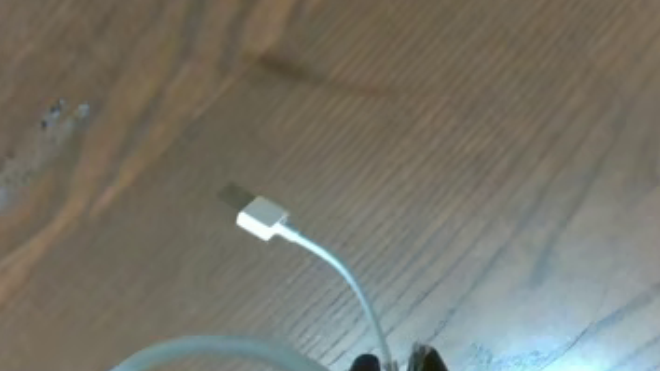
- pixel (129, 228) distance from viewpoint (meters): 0.325
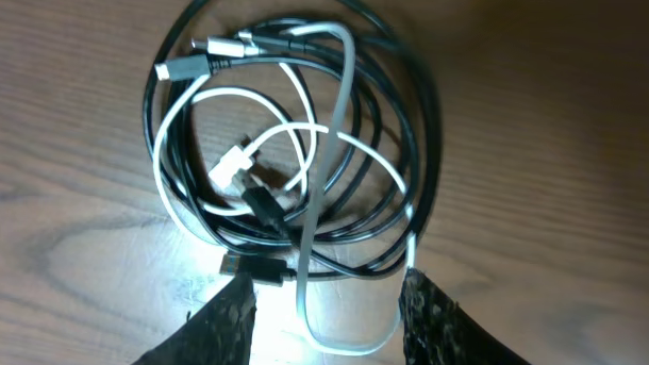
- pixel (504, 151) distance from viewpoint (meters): 0.194
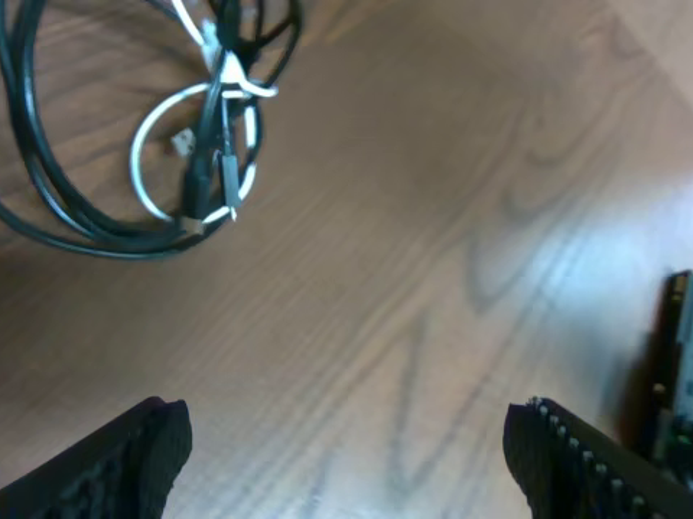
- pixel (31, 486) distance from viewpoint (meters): 0.062
